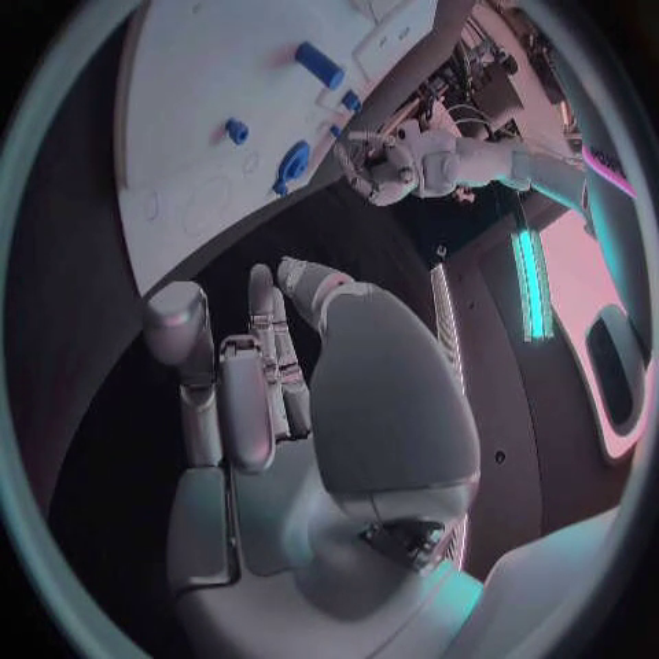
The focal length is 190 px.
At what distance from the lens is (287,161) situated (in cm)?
23.2
